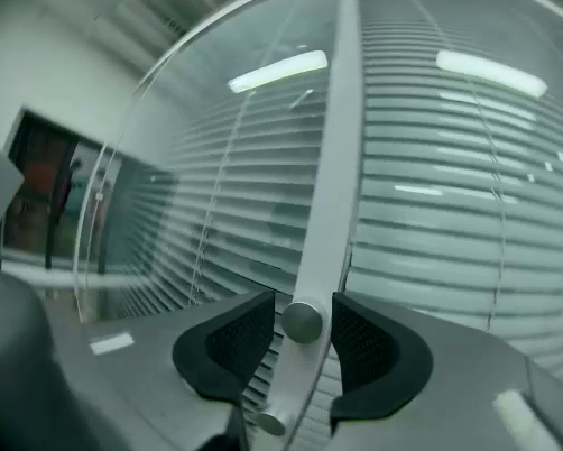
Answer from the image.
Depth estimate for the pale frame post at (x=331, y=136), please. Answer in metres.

0.125 metres.

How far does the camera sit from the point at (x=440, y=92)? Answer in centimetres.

10.0 centimetres.

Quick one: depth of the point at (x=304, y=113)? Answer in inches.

6.9 inches.

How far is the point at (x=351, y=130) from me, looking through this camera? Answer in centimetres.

11.6 centimetres.

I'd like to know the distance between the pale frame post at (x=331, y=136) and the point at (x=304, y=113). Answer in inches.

3.1 inches.

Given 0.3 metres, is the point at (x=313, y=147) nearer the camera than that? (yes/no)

Yes.

